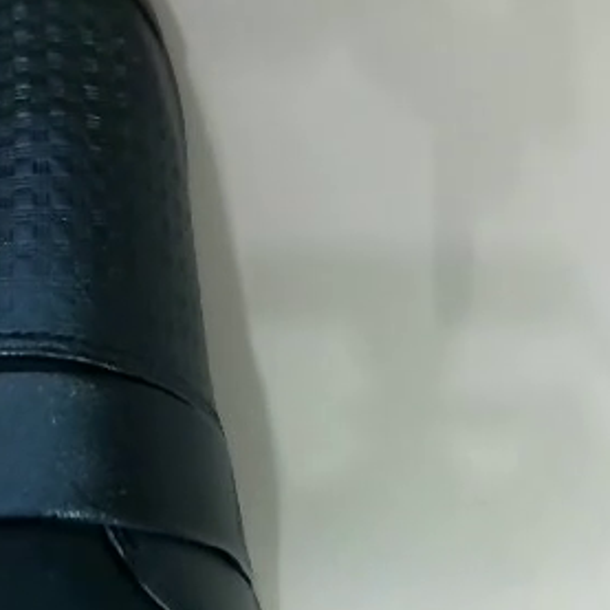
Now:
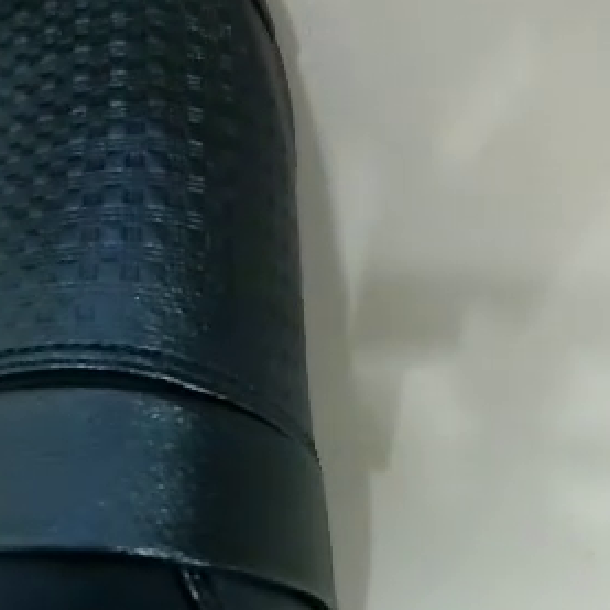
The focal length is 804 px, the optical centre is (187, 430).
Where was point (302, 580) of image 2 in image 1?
[214, 536]
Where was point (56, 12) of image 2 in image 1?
out of view
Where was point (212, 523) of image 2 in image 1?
[132, 489]
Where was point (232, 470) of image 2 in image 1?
[146, 441]
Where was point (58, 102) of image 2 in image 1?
out of view
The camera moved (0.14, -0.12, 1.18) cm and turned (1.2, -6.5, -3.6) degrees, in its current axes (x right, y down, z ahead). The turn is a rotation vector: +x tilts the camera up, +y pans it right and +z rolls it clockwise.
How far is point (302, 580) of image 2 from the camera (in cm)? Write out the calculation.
In image 1: (214, 536)
Lens distortion: small
Without the rotation = (214, 536) rotated by (-1.2, 6.5, 3.6) degrees = (299, 559)
Disparity in y = 559 - 580 = -21 px
Pixels from centre = 559 - 430 = 129 px
Depth = (focal length * move down - pixels from centre * move ahead) / disparity = (804 * (-0.12) - 129 * 1.18) / (-21) = (-96.48 - 152.22) / (-21) = -248.7 / (-21) = 11.8 cm
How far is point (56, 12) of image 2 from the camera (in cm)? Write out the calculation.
In image 1: out of view, so can't triangulate
Depth by eye ~ 11.5 cm
